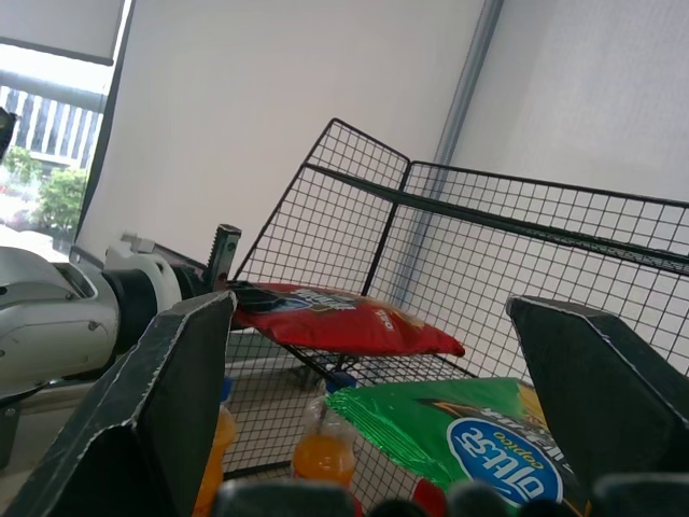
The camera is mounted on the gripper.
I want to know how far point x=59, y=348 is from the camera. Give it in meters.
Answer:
Estimated at 0.211 meters.
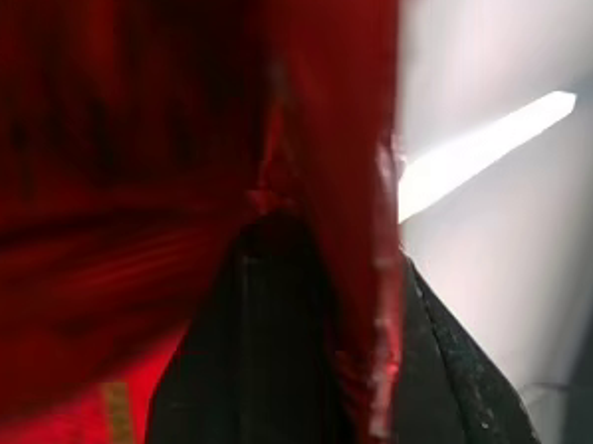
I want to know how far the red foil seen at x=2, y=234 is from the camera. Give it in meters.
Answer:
Estimated at 0.097 meters.
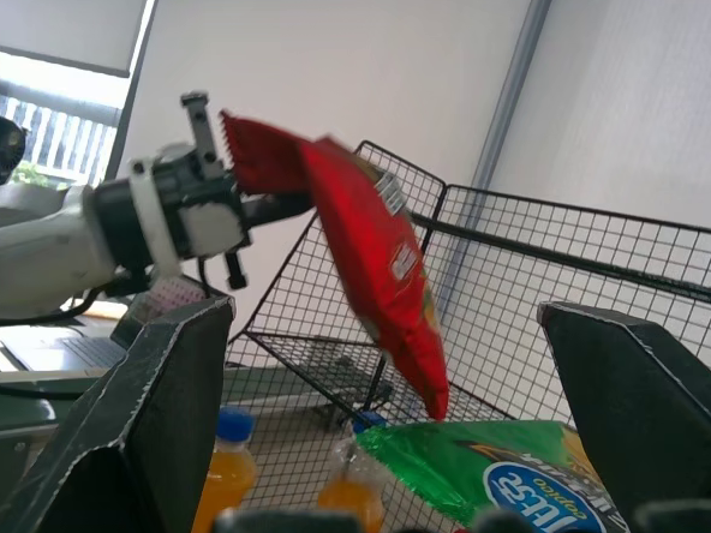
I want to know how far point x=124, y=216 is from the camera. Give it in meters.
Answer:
Estimated at 0.253 meters.
